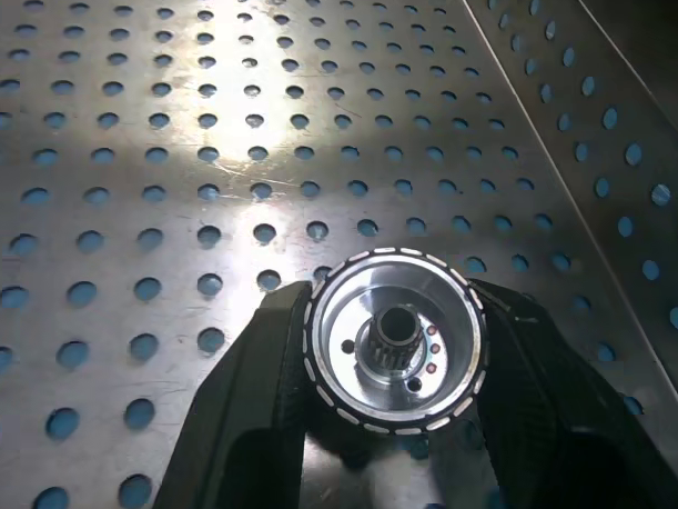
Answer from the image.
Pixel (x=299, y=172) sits 136 mm from the camera.
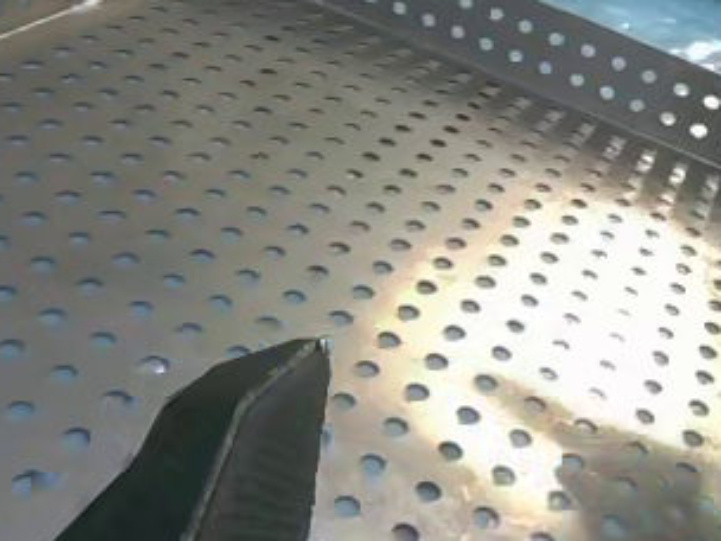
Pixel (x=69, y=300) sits 242 mm from the camera.
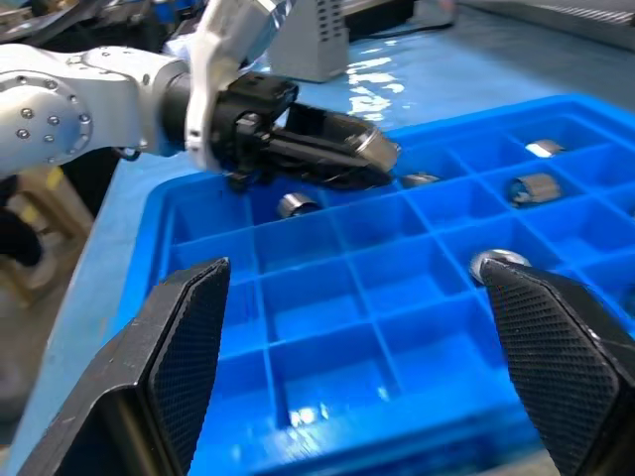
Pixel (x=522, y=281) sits 85 mm from the camera.
